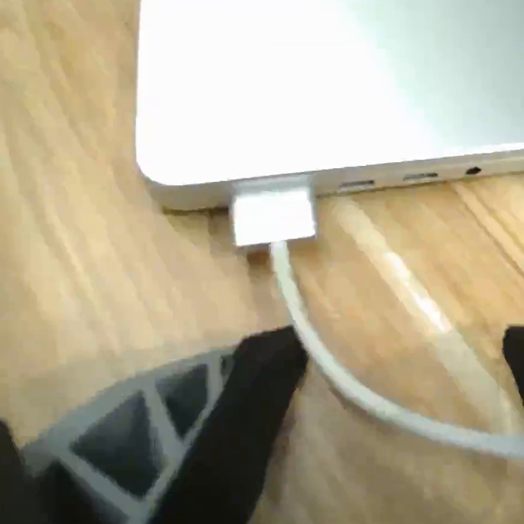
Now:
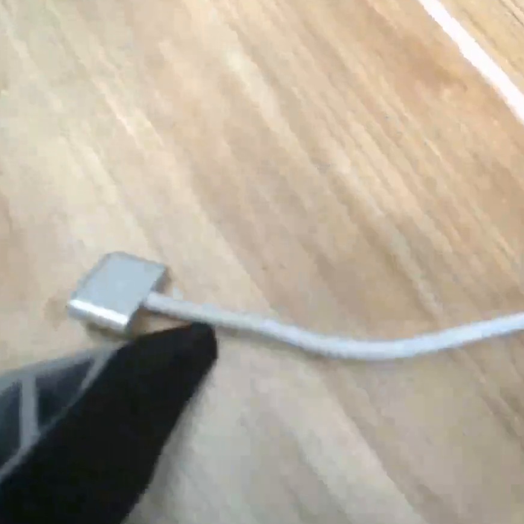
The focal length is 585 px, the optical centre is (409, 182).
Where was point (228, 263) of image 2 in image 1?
out of view
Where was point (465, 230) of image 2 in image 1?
out of view
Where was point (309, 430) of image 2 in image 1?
out of view
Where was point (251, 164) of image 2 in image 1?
out of view
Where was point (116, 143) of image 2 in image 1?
out of view
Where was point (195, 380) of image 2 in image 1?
on the gripper
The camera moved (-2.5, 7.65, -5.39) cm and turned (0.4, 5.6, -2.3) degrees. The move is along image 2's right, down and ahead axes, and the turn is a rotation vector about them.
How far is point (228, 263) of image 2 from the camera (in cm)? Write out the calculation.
In image 1: out of view, so can't triangulate
Depth ≈ 12.9 cm
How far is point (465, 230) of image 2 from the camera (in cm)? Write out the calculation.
In image 1: out of view, so can't triangulate
Depth ≈ 14.9 cm
